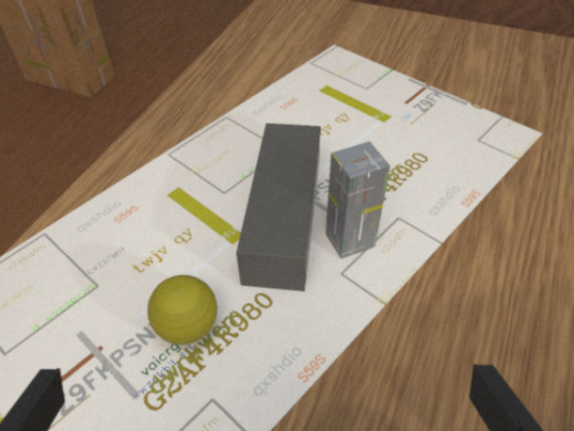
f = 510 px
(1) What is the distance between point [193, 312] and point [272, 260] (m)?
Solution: approximately 0.061 meters
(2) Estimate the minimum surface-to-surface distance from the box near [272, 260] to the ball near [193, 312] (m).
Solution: approximately 0.024 meters
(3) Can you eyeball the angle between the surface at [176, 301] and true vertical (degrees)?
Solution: approximately 70°
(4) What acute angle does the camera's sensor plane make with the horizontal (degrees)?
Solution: approximately 42°
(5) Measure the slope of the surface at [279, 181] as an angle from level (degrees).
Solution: approximately 0°
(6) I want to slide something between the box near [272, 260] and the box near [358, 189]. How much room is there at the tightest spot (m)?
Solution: approximately 0.010 meters
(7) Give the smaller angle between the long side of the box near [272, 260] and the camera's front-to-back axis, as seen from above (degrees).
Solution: approximately 7°
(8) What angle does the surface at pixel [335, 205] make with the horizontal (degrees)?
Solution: approximately 90°
